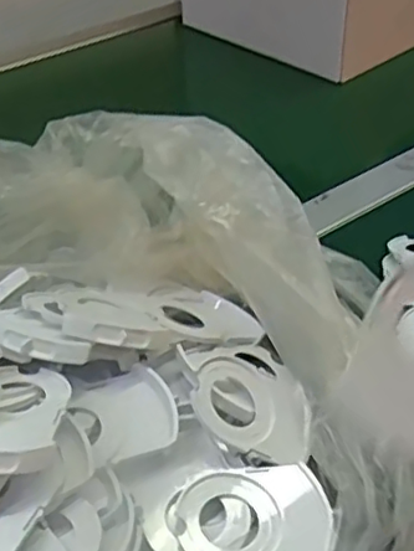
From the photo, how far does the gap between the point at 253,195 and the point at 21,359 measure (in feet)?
0.50

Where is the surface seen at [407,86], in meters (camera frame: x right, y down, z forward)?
(0.228, -0.215, 0.868)

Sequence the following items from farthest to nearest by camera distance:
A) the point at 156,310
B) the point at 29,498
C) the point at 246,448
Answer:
the point at 156,310 > the point at 246,448 > the point at 29,498

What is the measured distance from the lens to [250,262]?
404 millimetres

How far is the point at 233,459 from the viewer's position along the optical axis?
387 millimetres

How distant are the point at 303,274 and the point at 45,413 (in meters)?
0.16

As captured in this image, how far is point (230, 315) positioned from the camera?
1.587 ft

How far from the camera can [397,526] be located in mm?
344

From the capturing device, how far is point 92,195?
475mm

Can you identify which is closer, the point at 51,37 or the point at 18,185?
the point at 18,185

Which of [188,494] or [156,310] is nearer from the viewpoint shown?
[188,494]

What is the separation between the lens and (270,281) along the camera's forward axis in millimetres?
402

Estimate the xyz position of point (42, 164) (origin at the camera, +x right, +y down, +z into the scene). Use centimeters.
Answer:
(-10.5, -7.1, 47.9)

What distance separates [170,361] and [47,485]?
0.11 m

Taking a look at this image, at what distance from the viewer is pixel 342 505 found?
14.36 inches

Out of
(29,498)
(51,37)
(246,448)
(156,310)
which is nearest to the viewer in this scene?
(29,498)

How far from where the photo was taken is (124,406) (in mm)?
394

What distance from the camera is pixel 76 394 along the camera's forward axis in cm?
39.6

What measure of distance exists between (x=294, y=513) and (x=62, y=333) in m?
0.15

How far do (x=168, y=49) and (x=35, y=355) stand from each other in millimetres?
862

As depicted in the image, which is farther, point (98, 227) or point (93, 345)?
point (98, 227)

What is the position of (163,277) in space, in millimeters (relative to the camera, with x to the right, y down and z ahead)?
(-29, 2, 494)

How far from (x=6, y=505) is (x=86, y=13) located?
943 mm
